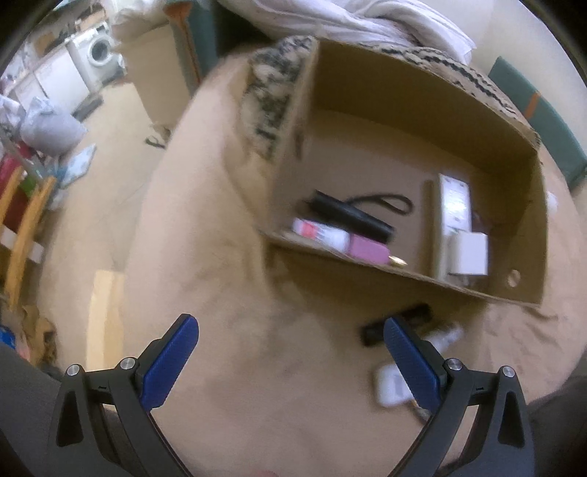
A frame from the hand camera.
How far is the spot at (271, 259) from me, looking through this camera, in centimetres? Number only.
20.6
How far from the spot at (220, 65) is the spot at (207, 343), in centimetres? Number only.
53.4
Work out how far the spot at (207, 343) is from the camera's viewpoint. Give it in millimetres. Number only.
176
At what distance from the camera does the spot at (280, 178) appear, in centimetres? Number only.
14.1
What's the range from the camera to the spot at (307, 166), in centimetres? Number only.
22.7
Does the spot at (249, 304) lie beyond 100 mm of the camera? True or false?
True.
